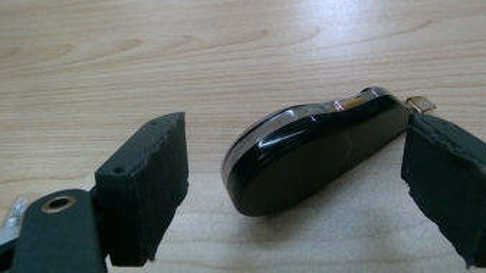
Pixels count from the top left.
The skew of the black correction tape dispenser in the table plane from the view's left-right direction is 24 deg.
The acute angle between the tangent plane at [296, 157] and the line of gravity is 9 deg.
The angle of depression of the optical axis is 58 deg.
